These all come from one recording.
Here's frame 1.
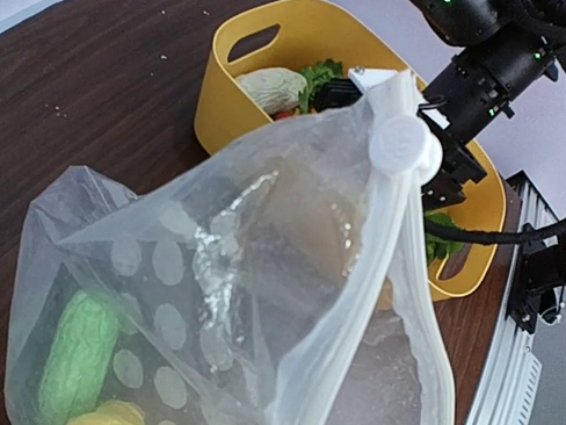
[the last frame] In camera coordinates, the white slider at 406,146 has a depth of 92 millimetres.
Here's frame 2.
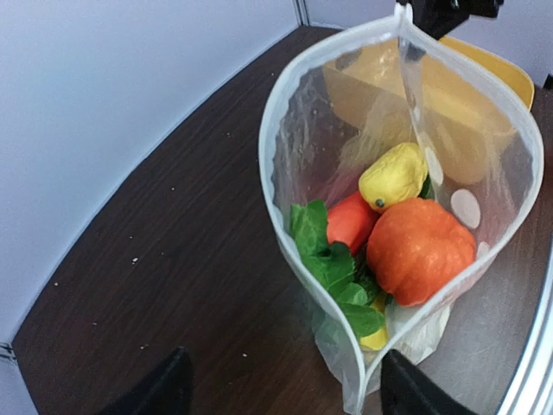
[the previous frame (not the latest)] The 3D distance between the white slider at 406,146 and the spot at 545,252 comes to 551 millimetres.
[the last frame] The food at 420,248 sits 160 millimetres from the camera.
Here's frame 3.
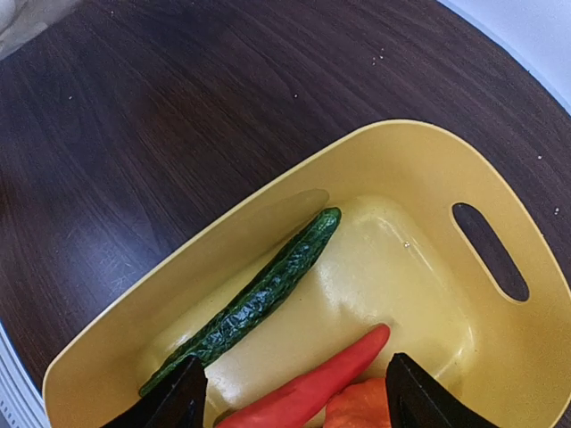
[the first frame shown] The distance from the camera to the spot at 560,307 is 534 millimetres.
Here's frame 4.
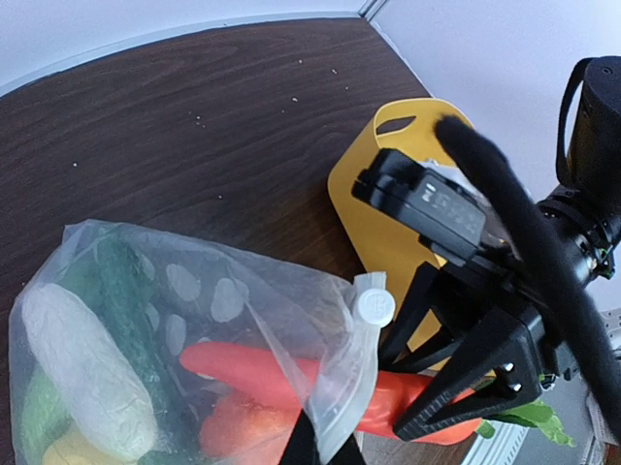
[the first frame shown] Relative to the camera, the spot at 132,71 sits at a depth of 384 millimetres.
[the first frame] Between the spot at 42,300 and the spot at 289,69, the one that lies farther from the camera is the spot at 289,69.
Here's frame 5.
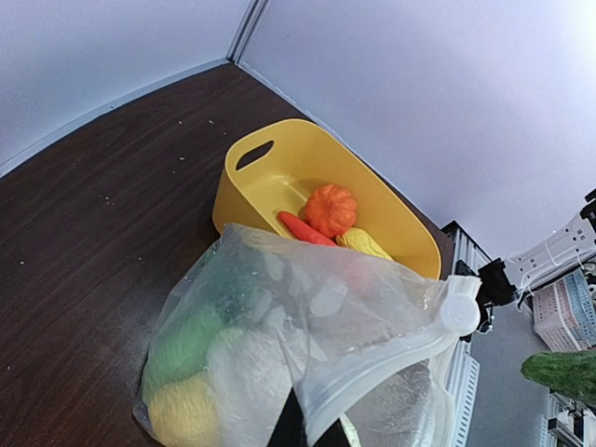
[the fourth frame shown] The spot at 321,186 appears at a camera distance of 379 millimetres.
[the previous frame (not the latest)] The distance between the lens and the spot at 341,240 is 369 millimetres.
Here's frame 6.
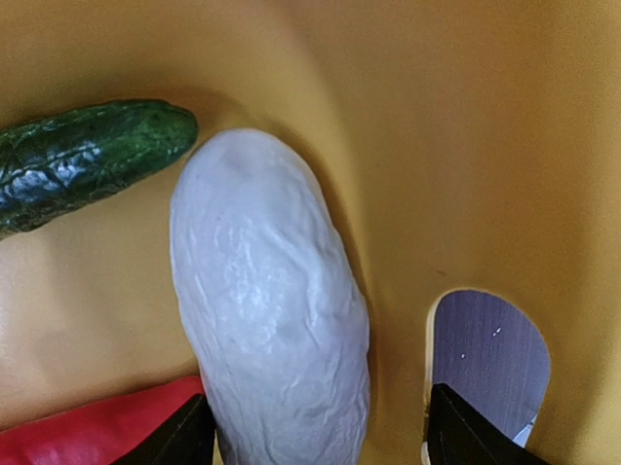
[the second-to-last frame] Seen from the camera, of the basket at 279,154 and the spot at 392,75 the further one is the spot at 392,75.
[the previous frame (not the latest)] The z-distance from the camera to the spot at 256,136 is 389 millimetres.
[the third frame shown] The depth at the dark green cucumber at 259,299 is 208 millimetres.
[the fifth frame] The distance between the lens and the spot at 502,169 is 608 millimetres.
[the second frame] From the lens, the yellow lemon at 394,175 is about 213 millimetres away.
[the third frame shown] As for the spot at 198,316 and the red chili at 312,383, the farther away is the spot at 198,316.
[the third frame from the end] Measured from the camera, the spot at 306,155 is 382 millimetres away.
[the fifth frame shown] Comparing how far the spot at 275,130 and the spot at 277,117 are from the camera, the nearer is the spot at 275,130.
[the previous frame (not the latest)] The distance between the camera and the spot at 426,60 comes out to 542 millimetres.
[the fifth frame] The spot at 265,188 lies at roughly 496 millimetres from the camera.
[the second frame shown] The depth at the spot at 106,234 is 463 millimetres.
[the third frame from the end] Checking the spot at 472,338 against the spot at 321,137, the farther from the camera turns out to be the spot at 321,137.
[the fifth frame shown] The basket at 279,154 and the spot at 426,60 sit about 373 millimetres from each other.
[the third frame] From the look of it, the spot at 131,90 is 292 millimetres from the camera.
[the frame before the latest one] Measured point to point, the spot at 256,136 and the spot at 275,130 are 44 millimetres apart.
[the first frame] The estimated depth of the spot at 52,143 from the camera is 315 millimetres.
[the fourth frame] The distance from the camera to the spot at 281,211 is 344 millimetres.
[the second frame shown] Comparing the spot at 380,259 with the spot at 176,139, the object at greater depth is the spot at 176,139.
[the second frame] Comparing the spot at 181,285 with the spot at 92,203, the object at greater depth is the spot at 92,203.
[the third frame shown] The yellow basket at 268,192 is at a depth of 135 millimetres.
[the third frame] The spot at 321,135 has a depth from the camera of 260 millimetres.
